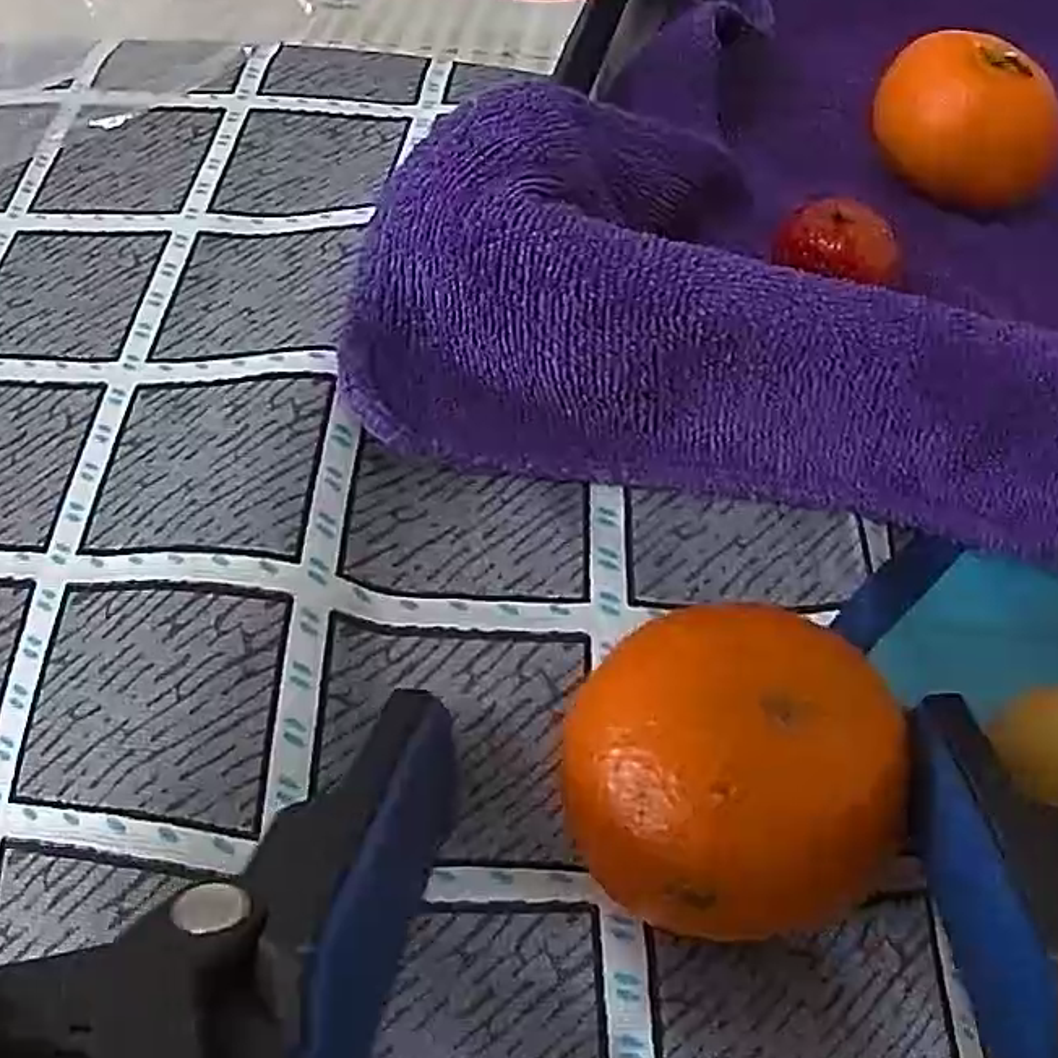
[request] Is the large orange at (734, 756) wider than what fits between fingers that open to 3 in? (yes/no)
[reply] No.
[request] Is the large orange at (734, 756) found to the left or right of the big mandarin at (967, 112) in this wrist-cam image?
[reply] Left.
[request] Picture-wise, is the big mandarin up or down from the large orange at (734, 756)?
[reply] Up.
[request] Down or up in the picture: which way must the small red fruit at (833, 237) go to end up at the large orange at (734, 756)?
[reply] Down.
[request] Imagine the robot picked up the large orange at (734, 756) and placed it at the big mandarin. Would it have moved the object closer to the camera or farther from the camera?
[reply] Farther.
